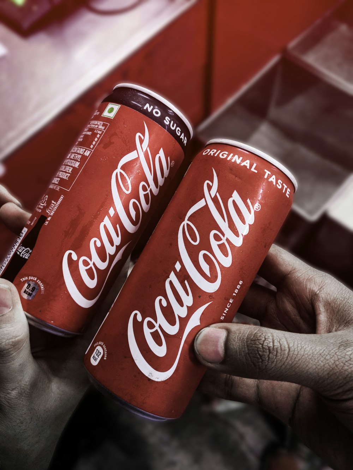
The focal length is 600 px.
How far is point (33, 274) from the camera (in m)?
0.312
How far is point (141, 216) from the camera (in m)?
0.328
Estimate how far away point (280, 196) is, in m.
0.310
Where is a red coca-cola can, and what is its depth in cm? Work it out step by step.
Pixel: (190, 278)
Opposite edges: (120, 402), (259, 152)
Apparent size = sqrt((259 - 120)^2 + (402 - 152)^2) = 286 px
Actual size ≈ 14.4 cm
Distance = focal length * actual size / apparent size = 600 * 14.4 / 286 = 30.2 cm
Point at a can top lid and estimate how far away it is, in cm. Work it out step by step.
Pixel: (258, 153)
Opposite edges: (212, 138), (297, 183)
Apparent size = sqrt((297 - 212)^2 + (183 - 138)^2) = 96 px
Actual size ≈ 5.0 cm
Distance = focal length * actual size / apparent size = 600 * 5.0 / 96 = 31.2 cm
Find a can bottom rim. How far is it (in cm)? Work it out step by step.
Pixel: (126, 403)
Opposite edges: (88, 377), (172, 420)
Apparent size = sqrt((172 - 88)^2 + (420 - 377)^2) = 94 px
Actual size ≈ 4.7 cm
Distance = focal length * actual size / apparent size = 600 * 4.7 / 94 = 30.0 cm
